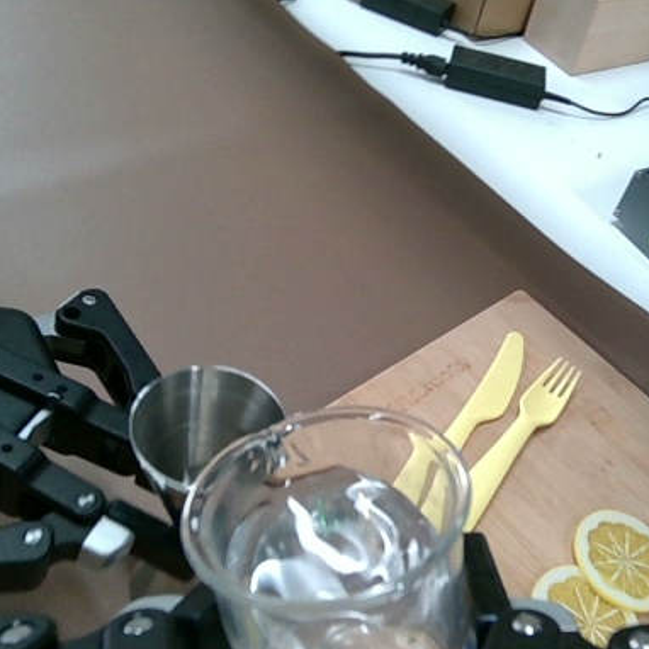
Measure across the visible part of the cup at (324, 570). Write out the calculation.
Actual size ≈ 4.9 cm
Opposite edges: (197, 575), (462, 566)
Size in pixels = √((462 - 197)² + (575 - 566)²) = 265 px
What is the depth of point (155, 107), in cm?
58.6
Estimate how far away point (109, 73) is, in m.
0.61
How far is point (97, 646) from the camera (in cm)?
10.7
